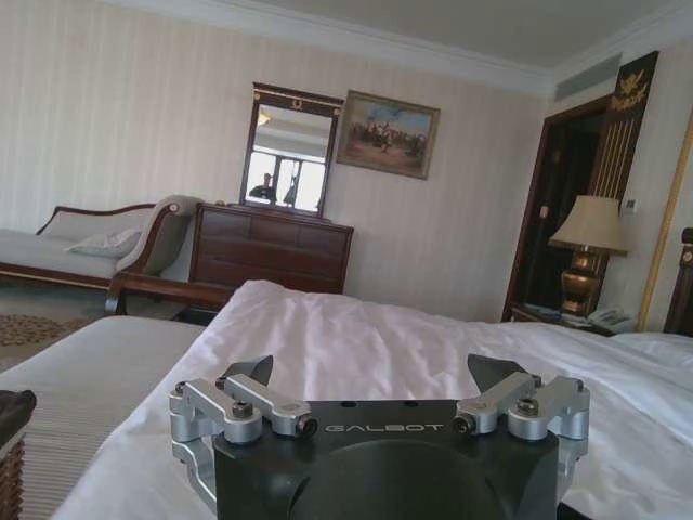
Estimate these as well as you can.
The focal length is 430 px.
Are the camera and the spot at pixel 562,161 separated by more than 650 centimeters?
Nope
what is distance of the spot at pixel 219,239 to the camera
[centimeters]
312.2 centimeters
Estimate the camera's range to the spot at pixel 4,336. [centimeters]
225.6 centimeters
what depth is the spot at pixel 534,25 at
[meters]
2.996 meters
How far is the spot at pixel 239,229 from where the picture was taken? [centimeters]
312.9 centimeters
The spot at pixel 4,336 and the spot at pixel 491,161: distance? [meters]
3.670 meters
